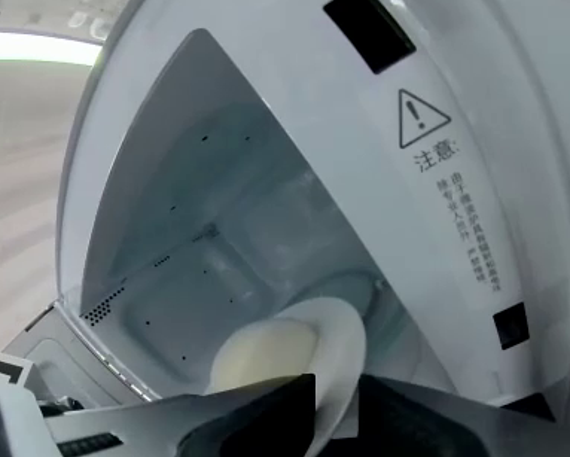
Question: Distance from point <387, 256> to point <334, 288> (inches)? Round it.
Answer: 9 inches

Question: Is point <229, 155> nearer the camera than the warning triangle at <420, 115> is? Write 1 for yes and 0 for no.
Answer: 0

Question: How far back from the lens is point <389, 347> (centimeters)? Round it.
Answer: 13 centimeters

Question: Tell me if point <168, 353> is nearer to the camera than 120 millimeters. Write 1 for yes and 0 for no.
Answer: 0

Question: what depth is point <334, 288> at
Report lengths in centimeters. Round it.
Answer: 27 centimeters

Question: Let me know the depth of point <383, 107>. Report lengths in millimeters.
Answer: 46 millimeters

